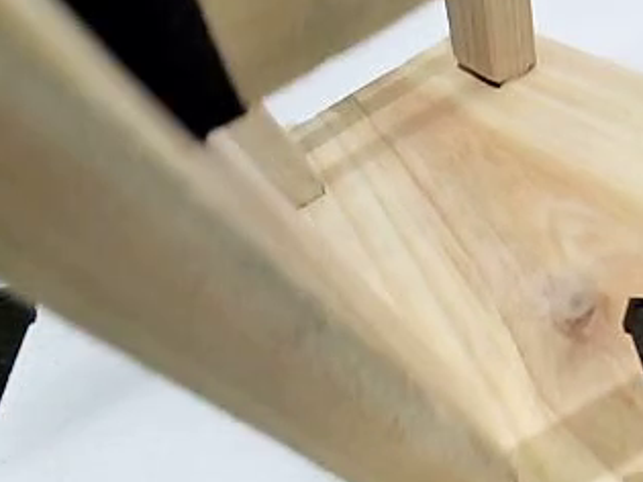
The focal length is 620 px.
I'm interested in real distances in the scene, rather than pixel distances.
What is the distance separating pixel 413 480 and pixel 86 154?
0.077m

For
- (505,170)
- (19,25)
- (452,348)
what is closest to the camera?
(19,25)

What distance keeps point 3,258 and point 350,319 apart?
0.038 meters

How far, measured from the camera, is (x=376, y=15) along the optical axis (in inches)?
2.59

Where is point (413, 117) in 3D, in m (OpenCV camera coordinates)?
(0.041, -0.055, 0.277)

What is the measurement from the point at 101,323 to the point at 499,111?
222mm

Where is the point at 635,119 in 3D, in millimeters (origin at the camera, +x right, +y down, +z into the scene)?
(109, -42, 215)

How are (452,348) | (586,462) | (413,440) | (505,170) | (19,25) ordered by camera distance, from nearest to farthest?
1. (19,25)
2. (413,440)
3. (586,462)
4. (452,348)
5. (505,170)

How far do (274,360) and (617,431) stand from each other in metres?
0.097

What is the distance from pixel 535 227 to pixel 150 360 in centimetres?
15.4

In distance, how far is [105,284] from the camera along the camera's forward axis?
2.31 inches

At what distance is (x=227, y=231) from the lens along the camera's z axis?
61mm

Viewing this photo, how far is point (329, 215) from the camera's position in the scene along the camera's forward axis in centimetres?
24.1

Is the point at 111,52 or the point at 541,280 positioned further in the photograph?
the point at 541,280

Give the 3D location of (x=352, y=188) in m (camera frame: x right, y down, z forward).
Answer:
(0.012, -0.021, 0.251)

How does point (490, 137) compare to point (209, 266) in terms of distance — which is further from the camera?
point (490, 137)

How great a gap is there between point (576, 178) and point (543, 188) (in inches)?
0.42

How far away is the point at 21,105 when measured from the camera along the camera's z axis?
0.159ft

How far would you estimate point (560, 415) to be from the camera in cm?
13.9

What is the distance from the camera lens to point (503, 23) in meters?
0.252

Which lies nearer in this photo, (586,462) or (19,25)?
(19,25)

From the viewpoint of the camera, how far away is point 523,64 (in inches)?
10.41

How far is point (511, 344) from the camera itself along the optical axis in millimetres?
161
